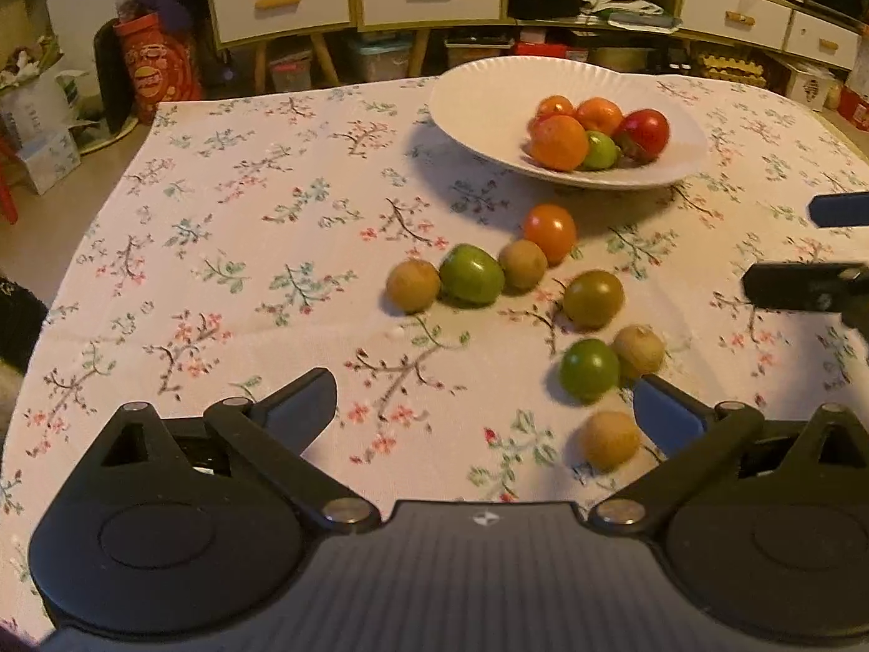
> Which image half, right or left, should the arm drop a lid in so it is on the other side from the tan fruit at [611, 437]?
left
> If the tan fruit at [611, 437] were pushed straight toward the green fruit at [473, 276], which way would it move from the camera's view, left or right?
left
> Is `depth(the orange tomato at [549, 226]) - depth(the tan fruit at [611, 437])` positive or negative?
positive
